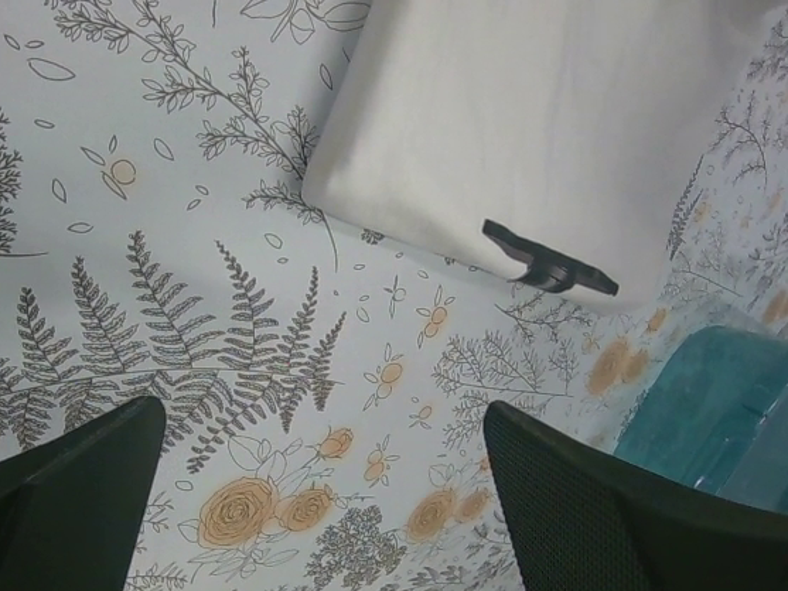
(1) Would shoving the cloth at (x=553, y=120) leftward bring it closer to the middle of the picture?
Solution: Yes
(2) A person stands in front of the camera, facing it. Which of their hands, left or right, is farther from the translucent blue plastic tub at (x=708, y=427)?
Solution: Right
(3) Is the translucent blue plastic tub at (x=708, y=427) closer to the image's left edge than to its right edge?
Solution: No
